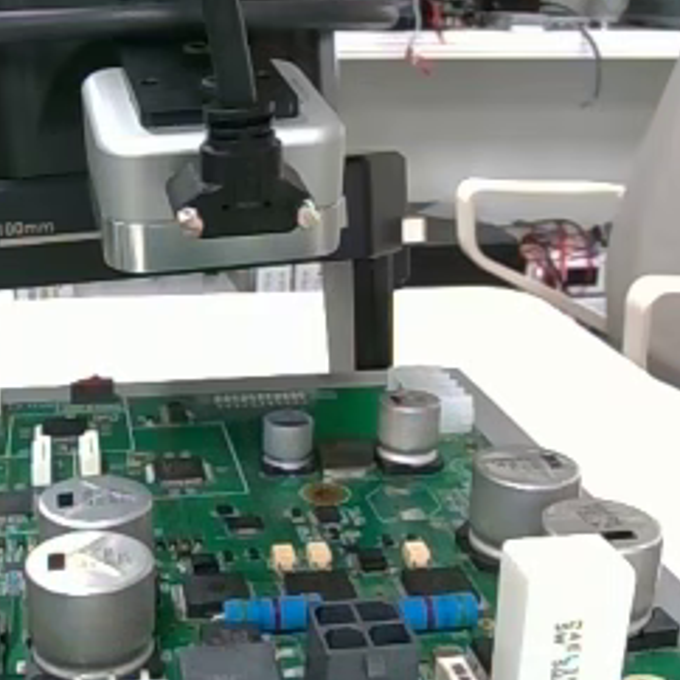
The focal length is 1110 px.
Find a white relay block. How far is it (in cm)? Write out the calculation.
Location: (557, 630)
Opposite edges: (492, 638), (624, 645)
Size in pixels = sqrt((624 - 492)^2 + (645 - 638)^2) = 132 px
Real size: about 1.8 cm
Depth = focal length * real size / size in pixels = 1110 * 1.8 / 132 = 15.1 cm
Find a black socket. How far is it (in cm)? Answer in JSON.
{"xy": [237, 672], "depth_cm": 14.7}
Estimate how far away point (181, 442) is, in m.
0.250
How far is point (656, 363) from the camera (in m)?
1.270
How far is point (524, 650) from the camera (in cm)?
15.0
